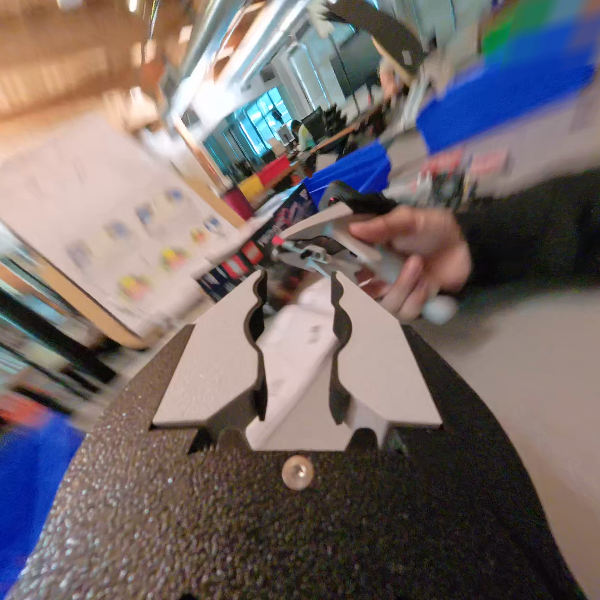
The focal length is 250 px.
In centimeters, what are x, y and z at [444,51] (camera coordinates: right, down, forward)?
(173.6, -297.9, 301.6)

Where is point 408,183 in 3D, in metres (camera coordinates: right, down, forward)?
(0.166, -0.177, 0.384)

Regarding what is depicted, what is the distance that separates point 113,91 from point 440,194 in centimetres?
614.5

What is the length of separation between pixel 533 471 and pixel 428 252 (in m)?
0.170

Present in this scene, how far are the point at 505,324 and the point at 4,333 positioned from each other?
1.736 meters

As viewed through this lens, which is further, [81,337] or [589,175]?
[81,337]

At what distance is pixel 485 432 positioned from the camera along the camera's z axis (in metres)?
0.061

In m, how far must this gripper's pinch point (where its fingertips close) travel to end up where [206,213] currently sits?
0.470

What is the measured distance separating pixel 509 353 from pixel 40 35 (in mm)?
5394

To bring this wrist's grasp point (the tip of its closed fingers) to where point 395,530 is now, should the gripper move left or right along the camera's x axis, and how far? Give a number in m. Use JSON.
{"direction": "right", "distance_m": 0.016}

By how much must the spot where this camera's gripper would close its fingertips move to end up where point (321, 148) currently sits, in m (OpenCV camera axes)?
(0.291, -2.009, 3.219)

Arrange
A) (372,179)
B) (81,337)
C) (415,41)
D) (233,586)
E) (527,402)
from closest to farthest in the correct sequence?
(233,586)
(527,402)
(372,179)
(415,41)
(81,337)

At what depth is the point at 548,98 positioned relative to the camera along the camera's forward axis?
1.614 feet

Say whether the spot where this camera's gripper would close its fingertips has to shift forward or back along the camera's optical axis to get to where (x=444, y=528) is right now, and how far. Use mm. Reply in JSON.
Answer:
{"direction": "back", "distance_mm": 110}

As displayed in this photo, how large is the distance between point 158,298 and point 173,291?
0.029m

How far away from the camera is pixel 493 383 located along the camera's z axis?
202 millimetres

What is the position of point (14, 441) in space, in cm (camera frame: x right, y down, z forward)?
(-37.8, 18.8, 33.3)

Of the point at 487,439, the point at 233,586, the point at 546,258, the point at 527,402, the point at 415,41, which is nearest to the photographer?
the point at 233,586

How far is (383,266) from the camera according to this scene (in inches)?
8.77

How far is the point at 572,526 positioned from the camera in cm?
13.3

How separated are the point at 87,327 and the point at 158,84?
5228 millimetres

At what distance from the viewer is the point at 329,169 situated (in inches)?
30.64

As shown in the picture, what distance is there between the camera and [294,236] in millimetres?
183

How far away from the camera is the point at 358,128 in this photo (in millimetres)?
3175

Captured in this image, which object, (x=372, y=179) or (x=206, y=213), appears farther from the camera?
(x=372, y=179)

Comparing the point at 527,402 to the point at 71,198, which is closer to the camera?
the point at 527,402

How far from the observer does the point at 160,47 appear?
4156mm
